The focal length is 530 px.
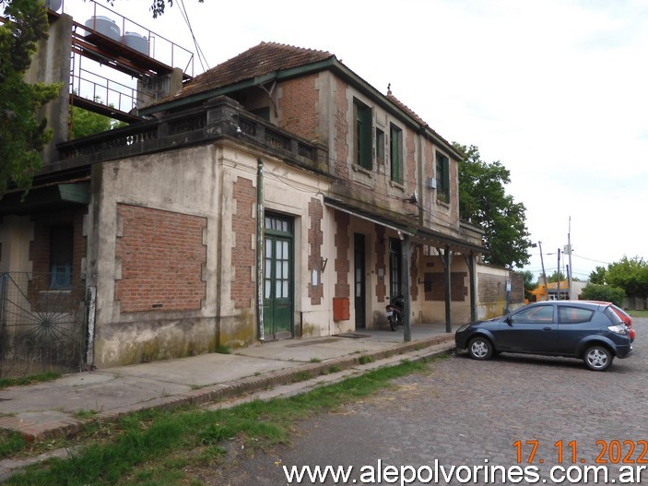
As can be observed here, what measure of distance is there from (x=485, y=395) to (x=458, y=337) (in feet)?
14.8

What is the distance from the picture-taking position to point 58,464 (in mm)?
4168

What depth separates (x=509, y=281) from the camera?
24.9 meters

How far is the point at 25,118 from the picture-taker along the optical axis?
7164 mm

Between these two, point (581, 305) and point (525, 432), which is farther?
point (581, 305)

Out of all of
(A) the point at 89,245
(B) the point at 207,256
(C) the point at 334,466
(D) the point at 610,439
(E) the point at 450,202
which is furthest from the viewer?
(E) the point at 450,202

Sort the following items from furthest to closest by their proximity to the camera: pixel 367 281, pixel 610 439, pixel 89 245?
1. pixel 367 281
2. pixel 89 245
3. pixel 610 439

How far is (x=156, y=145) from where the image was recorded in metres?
11.3

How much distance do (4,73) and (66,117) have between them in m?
8.53

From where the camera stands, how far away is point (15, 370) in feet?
26.8

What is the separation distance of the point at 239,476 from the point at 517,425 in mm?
3327

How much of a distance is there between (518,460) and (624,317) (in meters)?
8.43

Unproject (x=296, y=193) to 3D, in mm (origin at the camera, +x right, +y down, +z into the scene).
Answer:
(-667, -1201, 12703)

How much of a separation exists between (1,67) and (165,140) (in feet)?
12.5

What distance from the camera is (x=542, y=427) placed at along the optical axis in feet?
19.4

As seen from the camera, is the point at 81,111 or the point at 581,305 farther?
the point at 81,111

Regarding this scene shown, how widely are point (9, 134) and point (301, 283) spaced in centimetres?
710

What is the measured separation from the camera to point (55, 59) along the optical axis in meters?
16.0

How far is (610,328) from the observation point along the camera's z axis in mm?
10208

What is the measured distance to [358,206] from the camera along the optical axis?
15.2m

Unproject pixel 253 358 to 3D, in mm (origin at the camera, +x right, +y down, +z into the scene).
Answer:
(-1261, 2046, 9360)

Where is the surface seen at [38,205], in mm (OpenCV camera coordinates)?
(-5076, -672, 9322)
